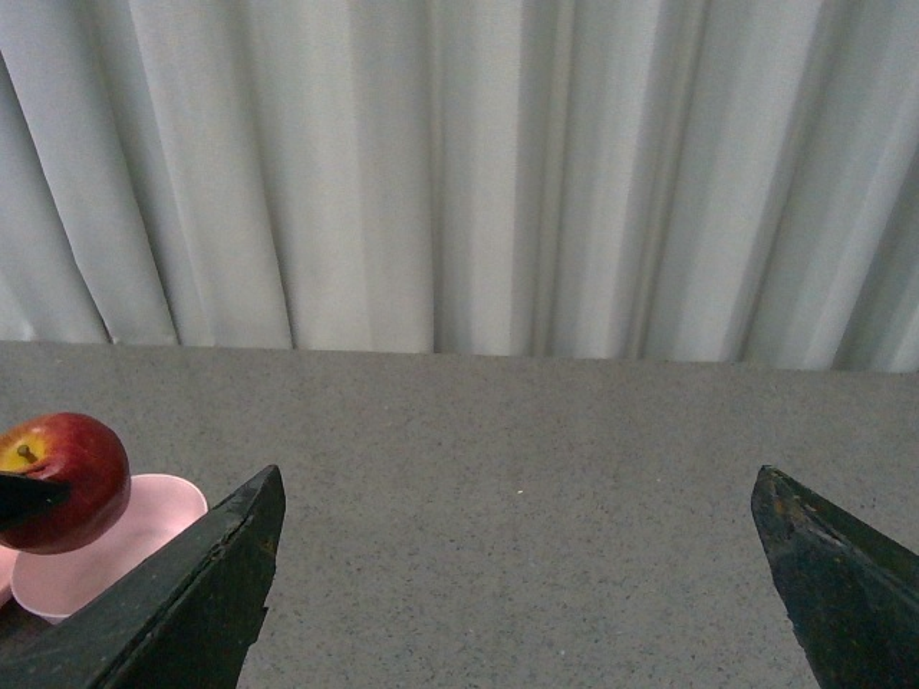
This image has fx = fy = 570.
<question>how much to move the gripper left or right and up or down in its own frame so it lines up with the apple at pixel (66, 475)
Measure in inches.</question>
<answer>Shift 8.3 inches to the left and 5.2 inches down.</answer>
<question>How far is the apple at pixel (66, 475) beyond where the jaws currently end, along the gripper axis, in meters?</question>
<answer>Around 0.145 meters to go.</answer>
